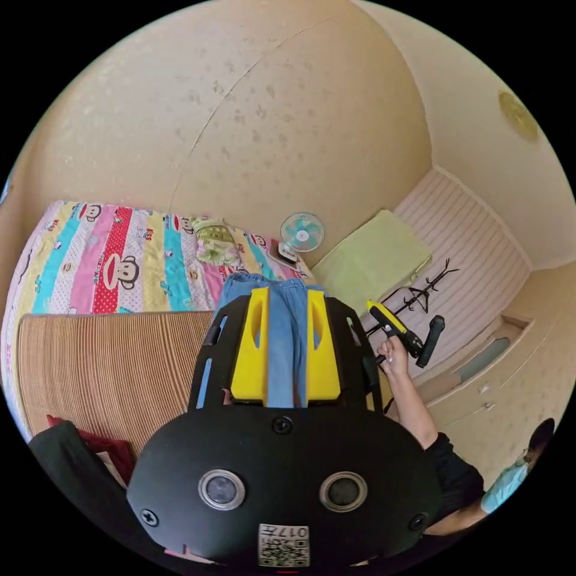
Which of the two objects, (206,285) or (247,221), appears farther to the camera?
(247,221)

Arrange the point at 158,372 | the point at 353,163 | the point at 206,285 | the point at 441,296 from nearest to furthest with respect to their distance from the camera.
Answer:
the point at 158,372 → the point at 206,285 → the point at 353,163 → the point at 441,296

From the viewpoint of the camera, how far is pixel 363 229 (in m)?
2.182

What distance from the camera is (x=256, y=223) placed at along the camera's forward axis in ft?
4.663

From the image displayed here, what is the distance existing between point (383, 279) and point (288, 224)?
1.446 metres

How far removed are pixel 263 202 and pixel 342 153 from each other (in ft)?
2.799

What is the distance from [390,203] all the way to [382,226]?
0.486 m

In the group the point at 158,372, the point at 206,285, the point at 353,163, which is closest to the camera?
the point at 158,372

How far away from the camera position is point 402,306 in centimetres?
214.3

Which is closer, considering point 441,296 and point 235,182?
point 235,182

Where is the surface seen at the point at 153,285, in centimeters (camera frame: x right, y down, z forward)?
(-59.7, -4.0, 59.4)

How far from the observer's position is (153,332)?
0.491 meters

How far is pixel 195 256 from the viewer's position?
87.7cm

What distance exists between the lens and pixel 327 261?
2.458m

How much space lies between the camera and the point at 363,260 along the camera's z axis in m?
2.164

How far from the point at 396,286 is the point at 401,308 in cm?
33.8

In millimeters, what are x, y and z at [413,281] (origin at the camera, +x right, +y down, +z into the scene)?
(1744, -191, 2046)

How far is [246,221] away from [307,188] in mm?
617

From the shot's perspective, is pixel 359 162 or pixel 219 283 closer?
pixel 219 283

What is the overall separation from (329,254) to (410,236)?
1179mm

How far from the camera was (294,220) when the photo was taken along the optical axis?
1312mm

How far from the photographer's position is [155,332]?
49.6 cm

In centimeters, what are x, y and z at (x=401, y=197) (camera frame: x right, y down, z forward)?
(173.8, -153.3, 207.5)
